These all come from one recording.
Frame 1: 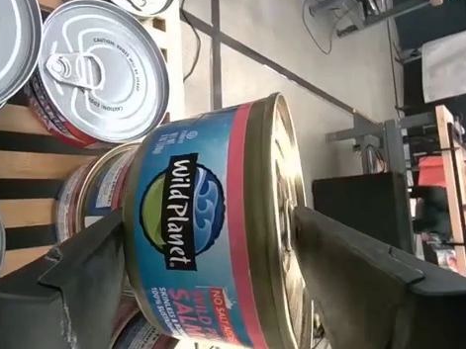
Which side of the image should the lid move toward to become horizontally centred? right
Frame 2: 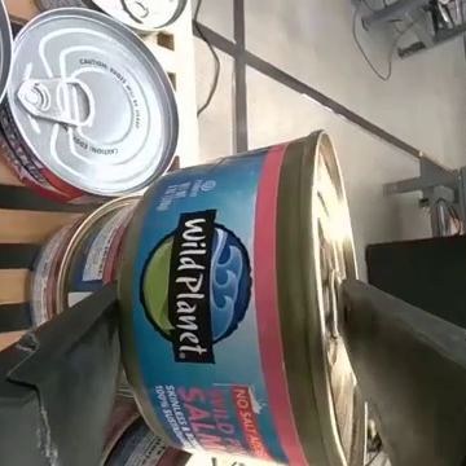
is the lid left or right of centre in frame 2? left
